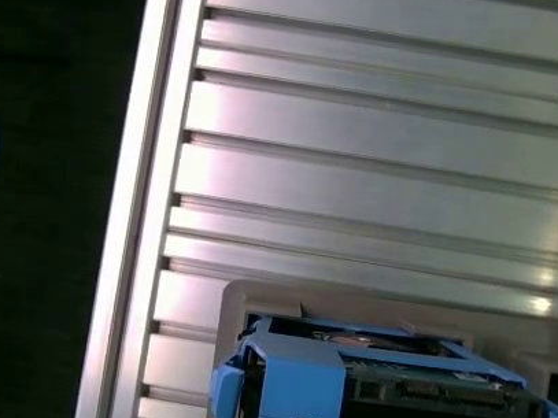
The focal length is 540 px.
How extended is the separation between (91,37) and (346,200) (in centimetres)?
103.1

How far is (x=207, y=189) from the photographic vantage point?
0.339m

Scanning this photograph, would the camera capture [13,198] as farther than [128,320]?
Yes

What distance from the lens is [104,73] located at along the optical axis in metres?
1.181

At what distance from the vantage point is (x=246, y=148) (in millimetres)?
341

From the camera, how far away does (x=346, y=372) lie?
177mm

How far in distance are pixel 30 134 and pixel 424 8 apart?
40.90 inches

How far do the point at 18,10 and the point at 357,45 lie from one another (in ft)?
3.634

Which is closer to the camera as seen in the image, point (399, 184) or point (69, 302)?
point (399, 184)

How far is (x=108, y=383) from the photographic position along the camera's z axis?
0.336m

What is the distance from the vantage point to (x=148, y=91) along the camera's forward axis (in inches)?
13.46

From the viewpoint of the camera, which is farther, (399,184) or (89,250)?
(89,250)

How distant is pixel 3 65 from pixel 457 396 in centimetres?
126.3

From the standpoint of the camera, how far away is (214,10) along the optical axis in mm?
348

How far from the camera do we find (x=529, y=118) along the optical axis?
33.7cm

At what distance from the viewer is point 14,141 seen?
117.3 centimetres

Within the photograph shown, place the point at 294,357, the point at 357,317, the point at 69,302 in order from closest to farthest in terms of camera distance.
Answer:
the point at 294,357 → the point at 357,317 → the point at 69,302

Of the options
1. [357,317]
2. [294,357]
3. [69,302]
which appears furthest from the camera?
[69,302]

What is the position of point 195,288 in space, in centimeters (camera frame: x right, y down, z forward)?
(-5.1, 4.9, 33.4)

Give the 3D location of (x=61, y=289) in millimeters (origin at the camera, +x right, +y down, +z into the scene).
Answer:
(-459, 171, 1142)

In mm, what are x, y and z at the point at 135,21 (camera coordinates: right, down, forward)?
(-310, -405, 1190)

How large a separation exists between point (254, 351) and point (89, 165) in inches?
41.54

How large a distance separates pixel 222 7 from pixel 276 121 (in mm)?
80
